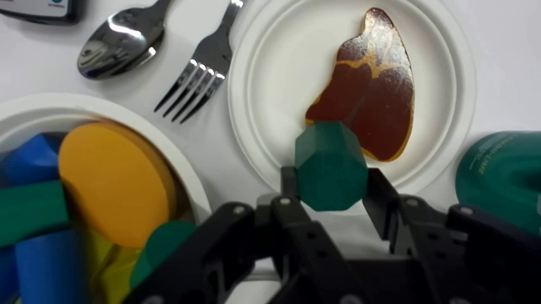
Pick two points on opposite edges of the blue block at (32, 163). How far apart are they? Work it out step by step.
True span ≈ 2.3 cm
Edge pixels: (29, 140), (36, 182)
Span in the image = √((36 − 29)² + (182 − 140)²) = 43 px
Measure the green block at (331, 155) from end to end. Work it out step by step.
True span ≈ 5.1 cm
Edge pixels: (331, 121), (331, 210)
Span in the image = 210 − 121 = 89 px
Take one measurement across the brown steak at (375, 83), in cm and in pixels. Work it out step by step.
True span ≈ 5.3 cm
Edge pixels: (335, 62), (414, 103)
Span in the image = √((414 − 335)² + (103 − 62)²) = 89 px
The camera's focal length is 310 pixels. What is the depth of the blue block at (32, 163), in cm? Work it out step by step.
Distance = focal length × true span ÷ span in the image = 310 × 2.3 ÷ 43 = 16.6 cm
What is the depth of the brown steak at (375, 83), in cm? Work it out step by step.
Distance = focal length × true span ÷ span in the image = 310 × 5.3 ÷ 89 = 18.5 cm
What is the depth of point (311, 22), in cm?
19.5
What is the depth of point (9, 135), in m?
0.161
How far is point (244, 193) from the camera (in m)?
0.209
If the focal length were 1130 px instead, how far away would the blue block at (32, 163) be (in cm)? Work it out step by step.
Distance = focal length × true span ÷ span in the image = 1130 × 2.3 ÷ 43 = 60.4 cm
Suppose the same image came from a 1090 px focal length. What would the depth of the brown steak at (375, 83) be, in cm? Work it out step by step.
Distance = focal length × true span ÷ span in the image = 1090 × 5.3 ÷ 89 = 64.9 cm
